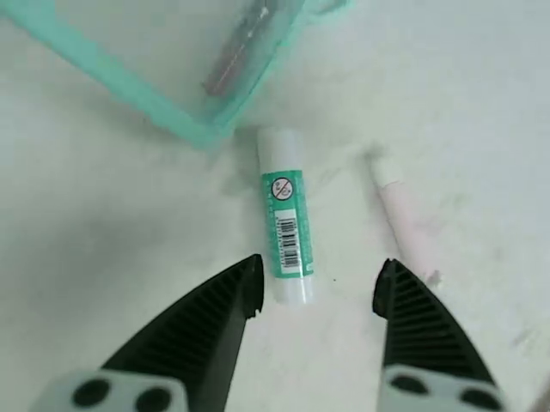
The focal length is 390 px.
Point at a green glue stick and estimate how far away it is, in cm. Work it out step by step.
Position in the image: (284, 188)
Opposite edges: (277, 129), (295, 304)
Size in pixels = √((295 − 277)² + (304 − 129)²) = 176 px
Real size ≈ 8.7 cm
Depth = focal length × real size / size in pixels = 390 × 8.7 / 176 = 19.3 cm
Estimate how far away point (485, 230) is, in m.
0.215
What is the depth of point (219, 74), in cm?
19.5
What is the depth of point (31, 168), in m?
0.185
